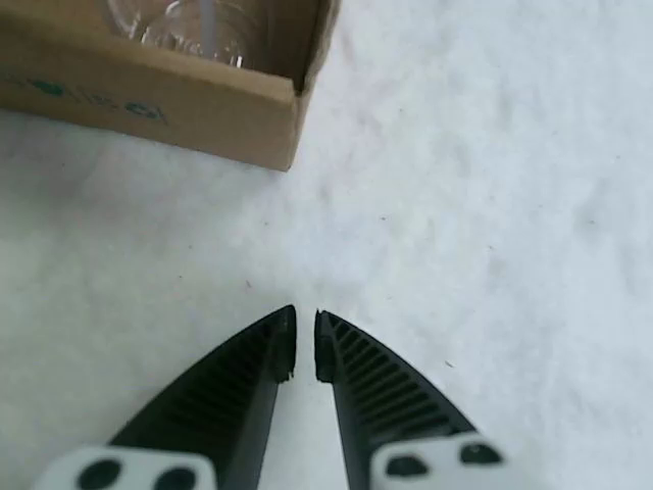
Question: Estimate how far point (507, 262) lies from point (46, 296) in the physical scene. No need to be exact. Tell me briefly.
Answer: Approximately 194mm.

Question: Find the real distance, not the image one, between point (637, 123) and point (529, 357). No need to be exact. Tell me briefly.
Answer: Around 126mm.

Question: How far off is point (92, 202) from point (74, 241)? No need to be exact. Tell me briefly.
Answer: Around 17mm.

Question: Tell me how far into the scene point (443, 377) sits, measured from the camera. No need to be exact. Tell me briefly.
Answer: Somewhere near 196mm.

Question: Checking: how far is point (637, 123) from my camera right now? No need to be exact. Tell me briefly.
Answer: About 223mm.

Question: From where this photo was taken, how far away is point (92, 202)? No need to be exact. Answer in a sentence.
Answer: Point (92, 202) sits about 191mm away.

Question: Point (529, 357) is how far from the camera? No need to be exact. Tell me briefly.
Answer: 201mm from the camera.

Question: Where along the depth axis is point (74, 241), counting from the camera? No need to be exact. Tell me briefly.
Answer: Close to 188mm.

